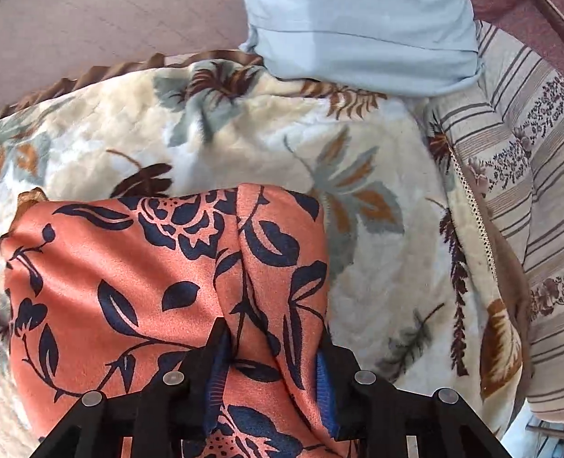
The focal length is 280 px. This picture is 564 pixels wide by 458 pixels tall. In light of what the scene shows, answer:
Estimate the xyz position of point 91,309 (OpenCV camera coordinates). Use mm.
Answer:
(-95, 39, 113)

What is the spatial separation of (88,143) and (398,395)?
25.3 cm

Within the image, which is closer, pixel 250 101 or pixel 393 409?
pixel 393 409

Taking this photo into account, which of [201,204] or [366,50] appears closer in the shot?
[201,204]

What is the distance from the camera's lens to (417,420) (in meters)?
0.061

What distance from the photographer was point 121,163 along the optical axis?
0.183 meters

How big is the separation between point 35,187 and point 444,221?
40.4cm

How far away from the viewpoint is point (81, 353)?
101mm

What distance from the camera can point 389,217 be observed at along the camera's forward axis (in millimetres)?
264

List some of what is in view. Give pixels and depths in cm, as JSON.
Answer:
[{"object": "blanket", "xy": [247, 133], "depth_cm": 22.8}, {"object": "garment", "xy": [156, 288], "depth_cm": 12.0}]

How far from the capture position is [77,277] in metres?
0.117

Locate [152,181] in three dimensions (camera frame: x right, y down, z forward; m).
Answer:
(-0.096, -0.037, 0.194)

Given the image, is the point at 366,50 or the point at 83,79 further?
the point at 366,50

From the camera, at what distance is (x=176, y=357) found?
0.358ft

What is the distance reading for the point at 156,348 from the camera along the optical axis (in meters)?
0.110

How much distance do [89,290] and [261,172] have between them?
156 millimetres

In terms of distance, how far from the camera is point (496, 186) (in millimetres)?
303

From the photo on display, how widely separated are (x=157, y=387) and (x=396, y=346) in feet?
0.751
